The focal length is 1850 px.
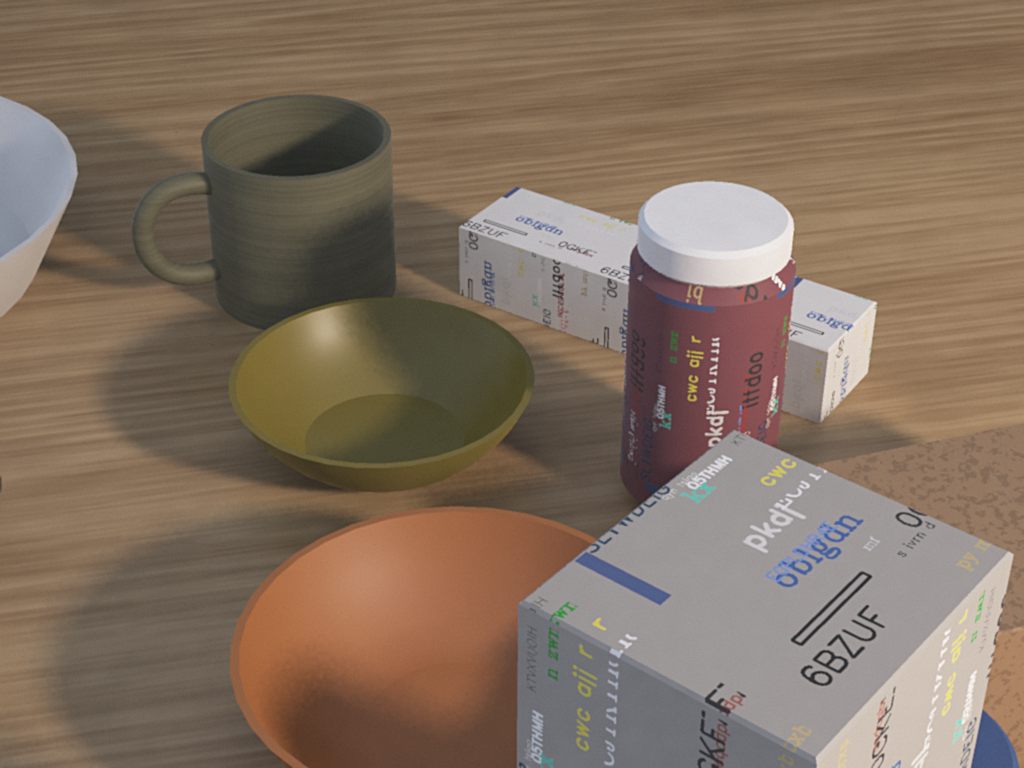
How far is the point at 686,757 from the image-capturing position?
0.345 m

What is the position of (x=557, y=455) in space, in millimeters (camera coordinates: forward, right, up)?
(765, 19, -29)

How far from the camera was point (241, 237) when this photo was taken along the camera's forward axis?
820mm

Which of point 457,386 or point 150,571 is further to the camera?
point 457,386

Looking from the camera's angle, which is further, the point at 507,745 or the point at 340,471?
the point at 340,471

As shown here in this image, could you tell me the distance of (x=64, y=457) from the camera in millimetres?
762

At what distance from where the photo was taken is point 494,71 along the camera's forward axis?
1075 mm

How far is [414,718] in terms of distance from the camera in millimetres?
632

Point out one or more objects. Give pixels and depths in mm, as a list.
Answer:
- mug [286, 219]: 807 mm

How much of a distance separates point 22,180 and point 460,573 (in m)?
0.380

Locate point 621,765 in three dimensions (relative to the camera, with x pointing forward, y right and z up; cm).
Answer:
(35.9, 2.1, -7.4)

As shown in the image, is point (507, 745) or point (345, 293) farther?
point (345, 293)

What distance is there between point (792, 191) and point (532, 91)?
0.584ft

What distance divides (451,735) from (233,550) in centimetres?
13.4

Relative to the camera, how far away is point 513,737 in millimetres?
625

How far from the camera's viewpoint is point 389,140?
828 millimetres

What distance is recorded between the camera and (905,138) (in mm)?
1006

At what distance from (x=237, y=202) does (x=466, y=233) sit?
10.6 cm
